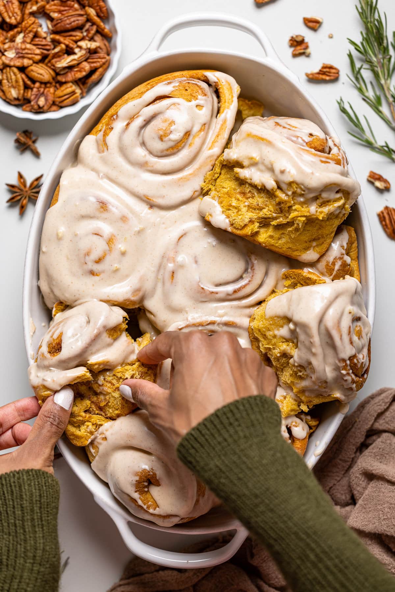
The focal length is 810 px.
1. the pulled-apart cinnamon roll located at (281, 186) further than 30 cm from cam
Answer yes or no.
yes
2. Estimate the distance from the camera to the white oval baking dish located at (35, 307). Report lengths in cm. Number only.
57.7
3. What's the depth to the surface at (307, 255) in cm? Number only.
55.3
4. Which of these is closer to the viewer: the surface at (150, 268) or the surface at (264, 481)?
surface at (264, 481)
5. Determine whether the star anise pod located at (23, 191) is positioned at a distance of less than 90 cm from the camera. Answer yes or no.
yes
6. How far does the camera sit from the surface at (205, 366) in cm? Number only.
47.6
